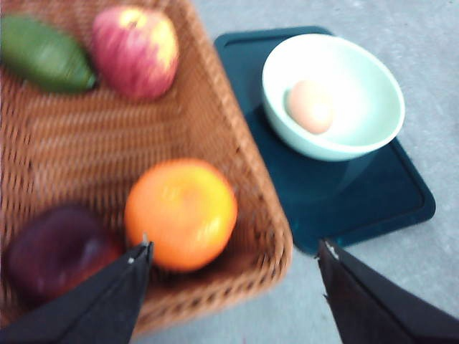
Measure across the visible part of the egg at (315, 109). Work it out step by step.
True span ≈ 5.4 cm
Edge pixels: (292, 88), (331, 123)
Span in pixels = √((331 − 292)² + (123 − 88)²) = 52 px
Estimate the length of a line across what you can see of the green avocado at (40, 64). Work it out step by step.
True span ≈ 4.6 cm
Edge pixels: (32, 82), (57, 31)
Span in pixels = √((57 − 32)² + (82 − 31)²) = 57 px
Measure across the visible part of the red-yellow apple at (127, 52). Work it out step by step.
True span ≈ 6.8 cm
Edge pixels: (92, 52), (178, 52)
Span in pixels = 178 − 92 = 86 px
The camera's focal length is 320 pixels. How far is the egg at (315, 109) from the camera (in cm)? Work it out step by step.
Depth = focal length × true span ÷ span in pixels = 320 × 5.4 ÷ 52 = 33.2 cm
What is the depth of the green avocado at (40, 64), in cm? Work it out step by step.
Depth = focal length × true span ÷ span in pixels = 320 × 4.6 ÷ 57 = 25.8 cm
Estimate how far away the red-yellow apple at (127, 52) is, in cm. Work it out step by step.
Depth = focal length × true span ÷ span in pixels = 320 × 6.8 ÷ 86 = 25.3 cm
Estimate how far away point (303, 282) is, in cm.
27.6
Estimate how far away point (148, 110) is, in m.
0.308
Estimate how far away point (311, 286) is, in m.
0.276
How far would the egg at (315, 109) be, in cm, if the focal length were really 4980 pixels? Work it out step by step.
Depth = focal length × true span ÷ span in pixels = 4980 × 5.4 ÷ 52 = 517.2 cm
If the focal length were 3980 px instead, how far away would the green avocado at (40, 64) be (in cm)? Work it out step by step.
Depth = focal length × true span ÷ span in pixels = 3980 × 4.6 ÷ 57 = 321.2 cm
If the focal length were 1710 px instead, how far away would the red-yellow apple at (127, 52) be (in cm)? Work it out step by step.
Depth = focal length × true span ÷ span in pixels = 1710 × 6.8 ÷ 86 = 135.2 cm
